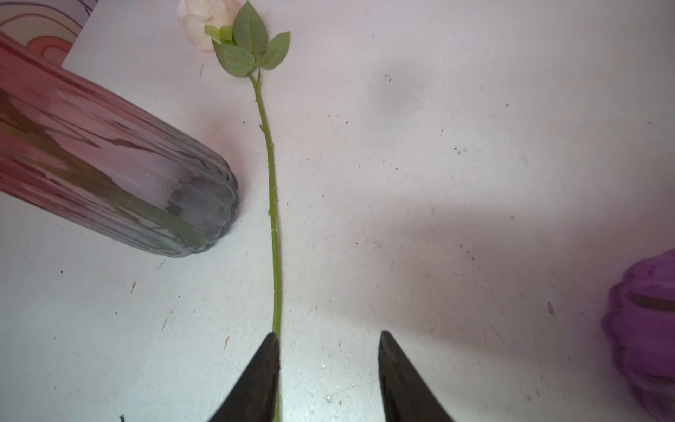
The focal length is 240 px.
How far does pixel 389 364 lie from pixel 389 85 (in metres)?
0.24

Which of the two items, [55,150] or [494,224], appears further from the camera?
[494,224]

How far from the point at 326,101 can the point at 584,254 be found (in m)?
0.24

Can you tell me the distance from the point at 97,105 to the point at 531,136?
0.996ft

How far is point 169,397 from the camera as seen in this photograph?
201 mm

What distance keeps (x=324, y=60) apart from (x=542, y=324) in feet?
0.98

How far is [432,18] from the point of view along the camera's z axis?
0.834ft

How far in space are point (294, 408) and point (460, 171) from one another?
221 millimetres

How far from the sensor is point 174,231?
18.2 centimetres

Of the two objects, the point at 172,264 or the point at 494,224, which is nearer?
the point at 494,224

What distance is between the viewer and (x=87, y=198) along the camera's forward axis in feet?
0.44

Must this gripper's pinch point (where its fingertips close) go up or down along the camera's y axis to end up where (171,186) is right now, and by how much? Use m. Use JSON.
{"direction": "up", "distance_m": 0.067}

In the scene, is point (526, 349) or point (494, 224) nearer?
point (526, 349)

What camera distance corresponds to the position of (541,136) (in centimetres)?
19.3

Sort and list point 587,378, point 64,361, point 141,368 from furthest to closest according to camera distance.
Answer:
1. point 64,361
2. point 141,368
3. point 587,378

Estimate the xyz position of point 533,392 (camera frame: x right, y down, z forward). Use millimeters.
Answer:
(134, 109, 150)

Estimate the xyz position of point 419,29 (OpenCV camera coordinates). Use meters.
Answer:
(0.104, -0.183, 0.254)

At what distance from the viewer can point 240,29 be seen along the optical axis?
0.29 metres

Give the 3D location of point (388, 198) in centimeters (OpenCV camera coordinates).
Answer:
(5.7, -1.0, 20.8)

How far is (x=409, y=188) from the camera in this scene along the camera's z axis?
0.21 meters

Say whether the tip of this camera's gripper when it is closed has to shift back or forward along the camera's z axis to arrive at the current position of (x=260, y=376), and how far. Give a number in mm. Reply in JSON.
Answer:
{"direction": "back", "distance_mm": 24}

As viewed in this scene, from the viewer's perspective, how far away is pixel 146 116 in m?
0.16

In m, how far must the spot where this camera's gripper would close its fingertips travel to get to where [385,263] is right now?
0.11

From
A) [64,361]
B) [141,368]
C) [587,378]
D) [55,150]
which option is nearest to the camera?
[55,150]

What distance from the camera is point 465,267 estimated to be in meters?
0.18

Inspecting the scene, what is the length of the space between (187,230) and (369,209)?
0.498ft

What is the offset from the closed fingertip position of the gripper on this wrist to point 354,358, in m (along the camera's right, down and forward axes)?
(0.025, 0.054, 0.084)
